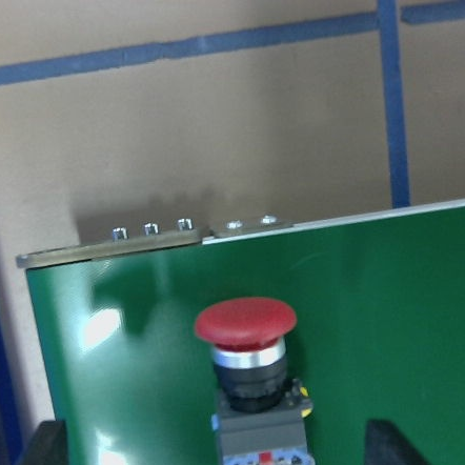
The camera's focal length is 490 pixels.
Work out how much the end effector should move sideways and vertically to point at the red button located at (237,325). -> 0.010 m to the right / 0.023 m up.
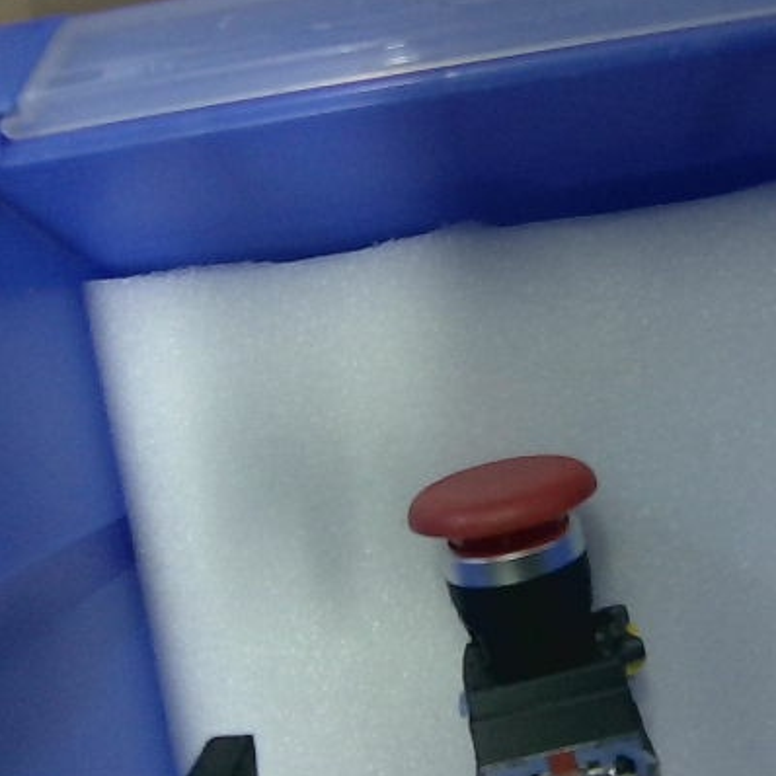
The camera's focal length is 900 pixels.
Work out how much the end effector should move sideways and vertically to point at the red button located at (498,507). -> 0.008 m to the left / 0.042 m up.
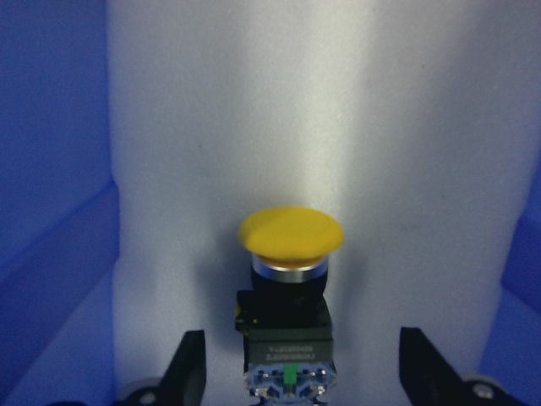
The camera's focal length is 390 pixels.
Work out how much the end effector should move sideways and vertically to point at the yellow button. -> 0.001 m to the left / 0.044 m up.
